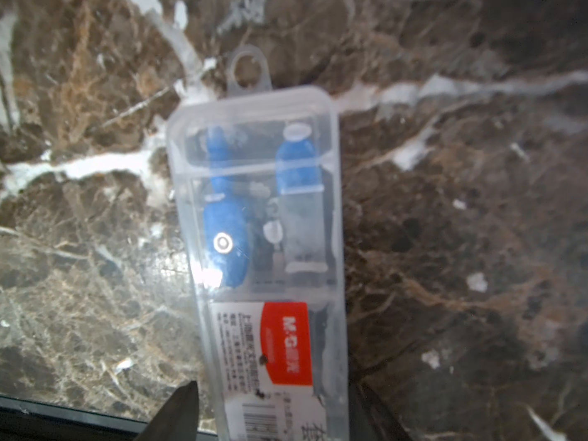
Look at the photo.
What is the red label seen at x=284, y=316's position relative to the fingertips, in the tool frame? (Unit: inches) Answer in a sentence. Move the gripper 0.1 inches to the right, 1.2 inches up and 0.0 inches forward.
